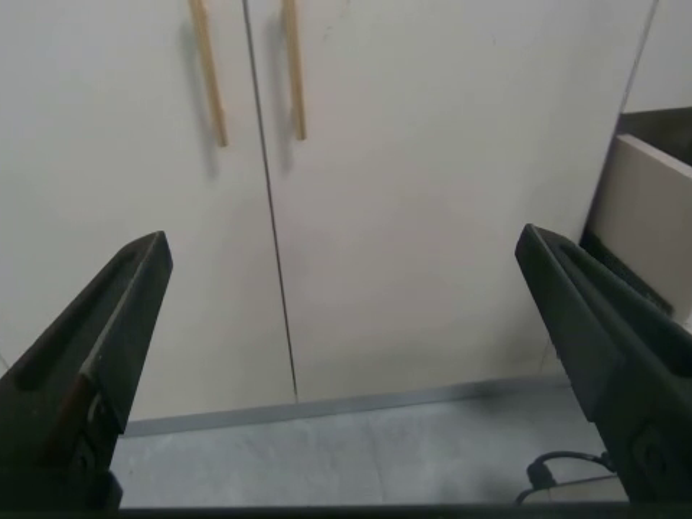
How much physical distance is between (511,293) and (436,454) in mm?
327

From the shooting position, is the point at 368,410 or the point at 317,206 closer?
the point at 317,206

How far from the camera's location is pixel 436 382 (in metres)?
0.807

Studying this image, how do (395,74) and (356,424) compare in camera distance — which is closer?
(395,74)

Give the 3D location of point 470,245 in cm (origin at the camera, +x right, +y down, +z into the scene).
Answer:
(16.7, -1.8, 65.1)

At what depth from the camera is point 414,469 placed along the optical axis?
31.95 inches

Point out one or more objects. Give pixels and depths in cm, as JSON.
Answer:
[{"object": "cabinet doors", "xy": [255, 173], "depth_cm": 54.5}]

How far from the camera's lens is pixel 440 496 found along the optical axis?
0.769m

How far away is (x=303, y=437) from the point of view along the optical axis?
2.799 ft

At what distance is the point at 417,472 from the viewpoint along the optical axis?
80.7cm

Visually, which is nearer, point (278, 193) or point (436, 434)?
point (278, 193)

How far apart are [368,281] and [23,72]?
1.528ft

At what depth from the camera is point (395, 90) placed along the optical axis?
1.696 feet

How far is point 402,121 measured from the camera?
0.538 metres

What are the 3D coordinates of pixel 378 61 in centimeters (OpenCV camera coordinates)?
(3.3, -20.6, 49.7)

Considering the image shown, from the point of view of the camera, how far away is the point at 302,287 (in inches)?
25.58

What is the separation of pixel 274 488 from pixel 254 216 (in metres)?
0.483

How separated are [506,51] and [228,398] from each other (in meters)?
0.628
